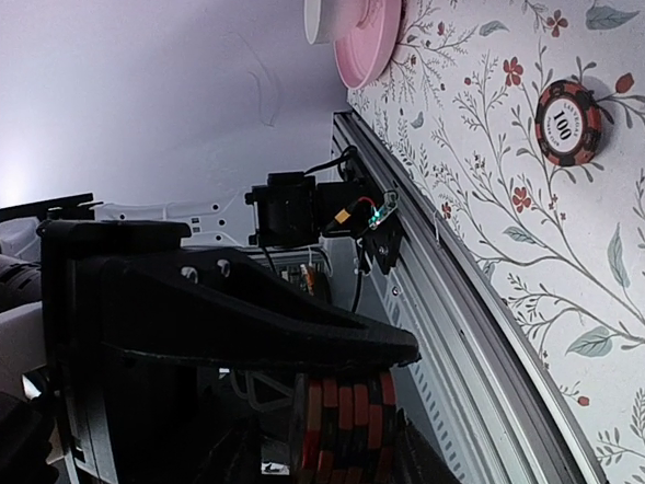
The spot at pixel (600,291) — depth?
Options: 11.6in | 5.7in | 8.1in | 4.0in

5.7in

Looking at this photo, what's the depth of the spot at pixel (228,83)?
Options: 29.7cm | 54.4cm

54.4cm

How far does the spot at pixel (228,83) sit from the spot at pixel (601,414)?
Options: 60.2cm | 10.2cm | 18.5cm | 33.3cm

60.2cm

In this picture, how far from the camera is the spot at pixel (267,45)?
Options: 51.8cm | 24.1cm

51.8cm

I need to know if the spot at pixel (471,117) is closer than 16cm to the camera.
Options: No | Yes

No

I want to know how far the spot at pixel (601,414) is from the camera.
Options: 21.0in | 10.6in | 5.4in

5.4in

